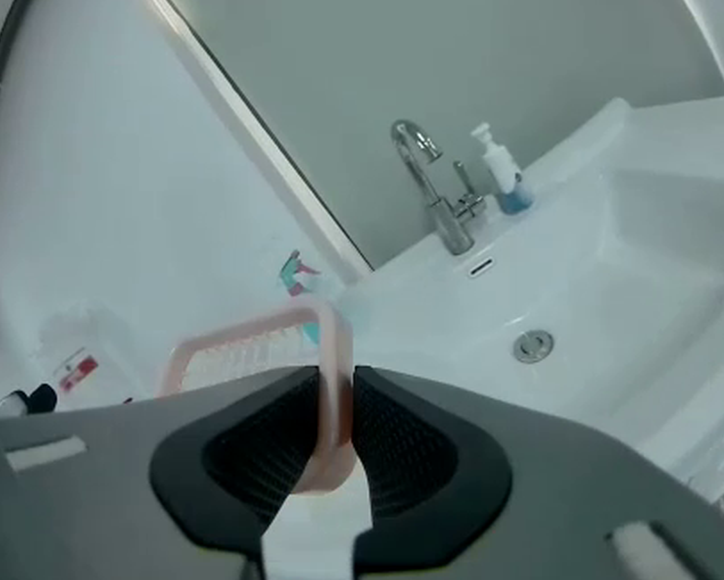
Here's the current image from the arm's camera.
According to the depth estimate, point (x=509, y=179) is 415 millimeters from the camera.
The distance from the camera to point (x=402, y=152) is 424 millimeters.
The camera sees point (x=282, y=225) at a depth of 580 millimeters.
